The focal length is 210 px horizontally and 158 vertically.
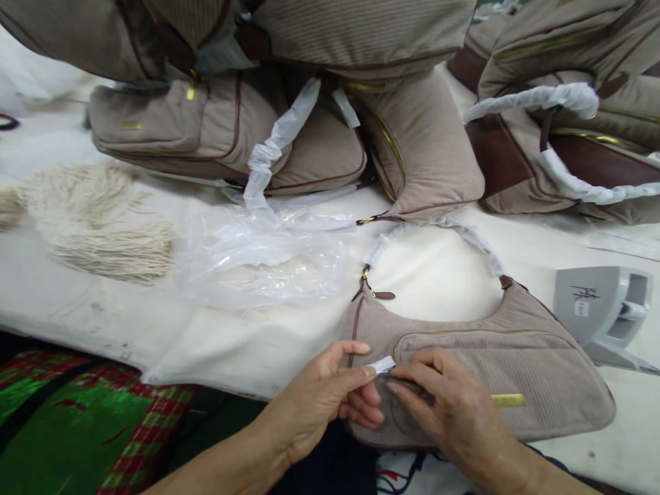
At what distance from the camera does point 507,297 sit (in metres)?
0.32

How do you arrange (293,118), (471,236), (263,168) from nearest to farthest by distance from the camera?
(293,118) < (263,168) < (471,236)

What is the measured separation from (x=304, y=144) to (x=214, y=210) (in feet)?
0.69

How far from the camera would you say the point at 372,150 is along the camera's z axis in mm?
378

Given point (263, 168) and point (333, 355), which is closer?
point (333, 355)

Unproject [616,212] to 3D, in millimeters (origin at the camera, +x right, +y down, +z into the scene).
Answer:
(527, -87, 314)

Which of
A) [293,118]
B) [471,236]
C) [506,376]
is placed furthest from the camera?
[471,236]

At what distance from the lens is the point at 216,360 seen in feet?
1.14

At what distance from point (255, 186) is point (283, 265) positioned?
0.18m

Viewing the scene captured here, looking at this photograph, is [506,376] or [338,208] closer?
[506,376]

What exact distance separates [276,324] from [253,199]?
0.26m

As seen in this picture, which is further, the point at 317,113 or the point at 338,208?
the point at 338,208

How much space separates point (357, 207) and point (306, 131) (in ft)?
0.67

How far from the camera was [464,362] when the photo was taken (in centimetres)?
22.9

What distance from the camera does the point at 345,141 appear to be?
343 mm

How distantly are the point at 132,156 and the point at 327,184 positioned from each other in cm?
30.6

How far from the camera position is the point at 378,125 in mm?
337

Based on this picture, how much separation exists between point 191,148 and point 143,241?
21.6 centimetres

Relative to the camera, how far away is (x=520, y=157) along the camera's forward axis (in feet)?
1.10

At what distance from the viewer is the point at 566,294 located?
0.34 m

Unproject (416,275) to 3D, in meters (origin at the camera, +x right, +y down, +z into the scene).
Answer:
(0.163, 0.068, 0.381)

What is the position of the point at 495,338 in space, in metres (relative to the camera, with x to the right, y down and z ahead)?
(0.203, 0.149, 0.236)

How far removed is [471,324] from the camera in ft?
0.95
